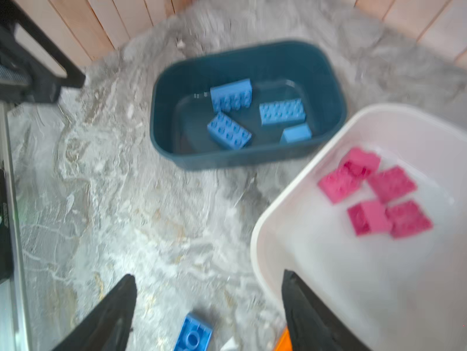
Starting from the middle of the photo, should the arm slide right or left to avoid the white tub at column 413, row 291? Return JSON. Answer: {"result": "left"}
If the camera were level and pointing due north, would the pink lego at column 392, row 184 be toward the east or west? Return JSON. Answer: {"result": "east"}
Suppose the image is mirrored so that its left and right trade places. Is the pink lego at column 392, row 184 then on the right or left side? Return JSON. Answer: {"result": "left"}
